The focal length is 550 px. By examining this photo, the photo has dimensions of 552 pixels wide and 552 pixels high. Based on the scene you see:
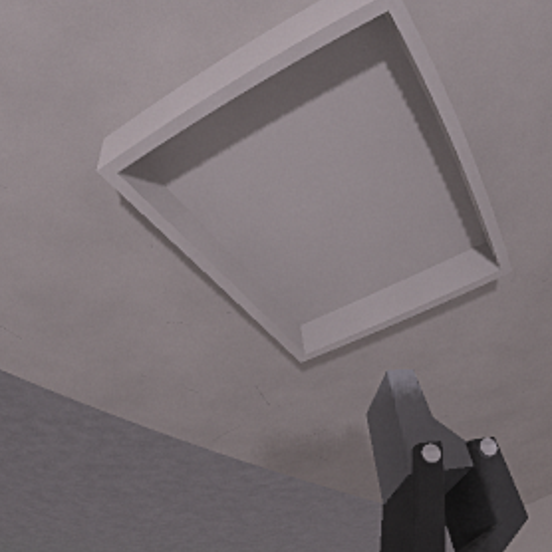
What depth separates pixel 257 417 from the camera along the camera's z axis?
433mm

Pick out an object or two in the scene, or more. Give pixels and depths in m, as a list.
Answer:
- tray [318,175]: 0.259 m

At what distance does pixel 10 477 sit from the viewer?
2.033 metres

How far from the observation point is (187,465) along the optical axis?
200.5cm

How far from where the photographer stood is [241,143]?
241 millimetres

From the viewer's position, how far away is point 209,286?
1.025 feet

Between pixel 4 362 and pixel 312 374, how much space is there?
22.1 centimetres

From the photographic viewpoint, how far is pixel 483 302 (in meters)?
0.350

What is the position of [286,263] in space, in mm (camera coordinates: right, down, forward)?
(6, -7, 300)

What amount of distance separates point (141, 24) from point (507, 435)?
0.512m

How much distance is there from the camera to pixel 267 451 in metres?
0.483

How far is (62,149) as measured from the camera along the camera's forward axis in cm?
23.4

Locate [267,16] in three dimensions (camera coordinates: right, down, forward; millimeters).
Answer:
(-1, -102, 201)
